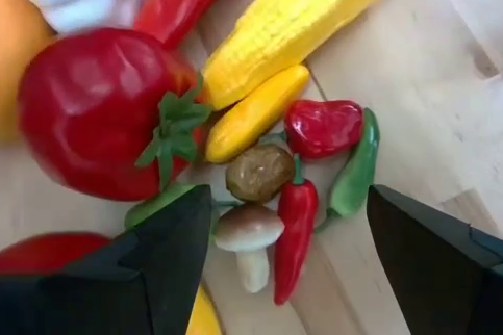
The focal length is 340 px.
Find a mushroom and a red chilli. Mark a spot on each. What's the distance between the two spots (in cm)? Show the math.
Mushroom: pixel (246, 236), depth ~ 13.2 cm
Red chilli: pixel (293, 225), depth ~ 14.3 cm
Offset in the image plane ~ 1.9 cm
Depth offset = 14.3 - 13.2 = 1.1 cm
Total distance = sqrt(offset in the image plane**2 + depth offset**2) = sqrt(1.9**2 + 1.1**2) = 2.2 cm
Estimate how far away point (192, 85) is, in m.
0.13
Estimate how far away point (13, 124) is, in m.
0.15
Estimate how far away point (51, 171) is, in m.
0.11
